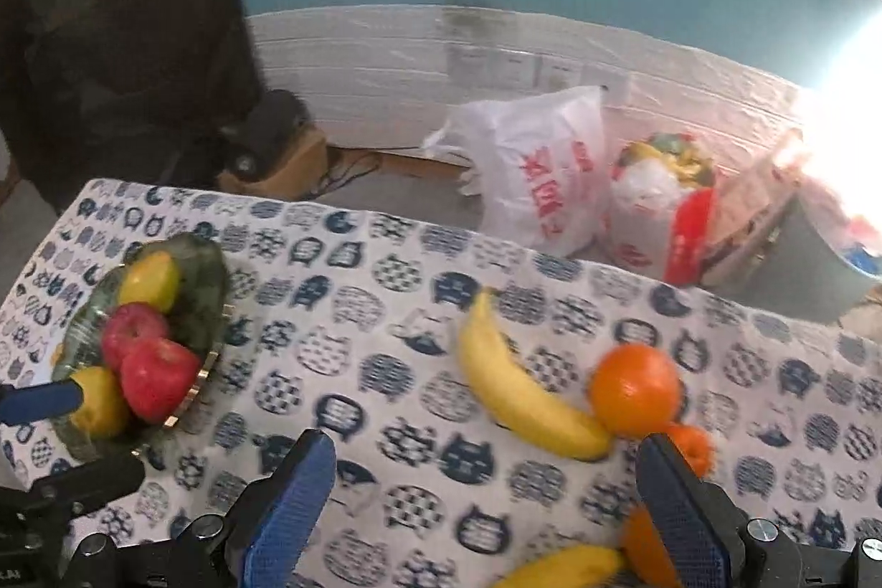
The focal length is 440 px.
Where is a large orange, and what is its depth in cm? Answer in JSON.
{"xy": [637, 391], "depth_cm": 27.8}
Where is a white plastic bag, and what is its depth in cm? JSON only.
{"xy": [537, 155], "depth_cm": 70.5}
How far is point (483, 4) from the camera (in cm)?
64.2
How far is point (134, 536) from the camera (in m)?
0.244
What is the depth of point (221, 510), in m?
0.253
